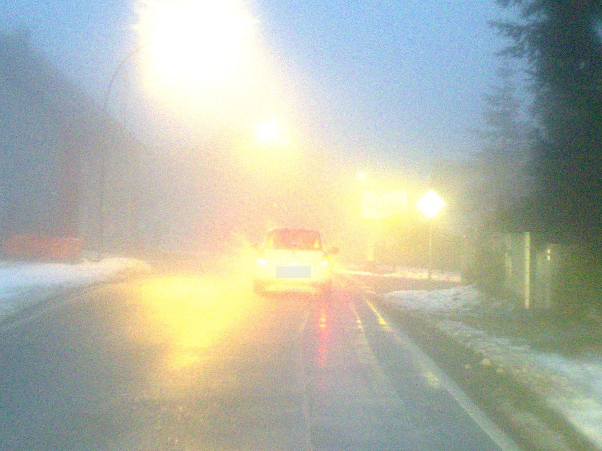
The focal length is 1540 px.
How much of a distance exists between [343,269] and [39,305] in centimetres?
844

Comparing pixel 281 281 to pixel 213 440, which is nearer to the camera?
pixel 213 440

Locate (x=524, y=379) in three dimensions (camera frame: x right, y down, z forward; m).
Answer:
(1.98, 1.36, 13.69)

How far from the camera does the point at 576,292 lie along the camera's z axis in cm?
1996

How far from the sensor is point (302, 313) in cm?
3046

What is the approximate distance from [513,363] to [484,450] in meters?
5.38

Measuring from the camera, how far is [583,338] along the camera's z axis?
1667 centimetres

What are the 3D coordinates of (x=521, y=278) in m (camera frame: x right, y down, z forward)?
(3.77, 0.90, 26.40)

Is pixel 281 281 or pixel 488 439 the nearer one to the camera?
pixel 488 439

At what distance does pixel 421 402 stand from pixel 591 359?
1750cm

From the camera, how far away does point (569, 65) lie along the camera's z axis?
21.1m

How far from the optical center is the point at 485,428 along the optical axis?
10.6 m

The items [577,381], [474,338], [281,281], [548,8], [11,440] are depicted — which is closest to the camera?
[11,440]

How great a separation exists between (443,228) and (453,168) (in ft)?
4.10

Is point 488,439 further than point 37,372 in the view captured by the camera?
No

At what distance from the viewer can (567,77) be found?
21.3m

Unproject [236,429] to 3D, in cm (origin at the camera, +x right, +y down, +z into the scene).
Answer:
(-44, 137, 1044)

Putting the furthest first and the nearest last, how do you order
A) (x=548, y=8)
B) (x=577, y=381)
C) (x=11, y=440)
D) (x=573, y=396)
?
(x=548, y=8) > (x=577, y=381) > (x=573, y=396) > (x=11, y=440)

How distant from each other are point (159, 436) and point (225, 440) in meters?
0.46

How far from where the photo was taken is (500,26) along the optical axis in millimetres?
20661

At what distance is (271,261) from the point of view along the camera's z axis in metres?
30.6

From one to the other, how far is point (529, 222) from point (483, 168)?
5.94 metres

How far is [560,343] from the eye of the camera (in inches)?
661
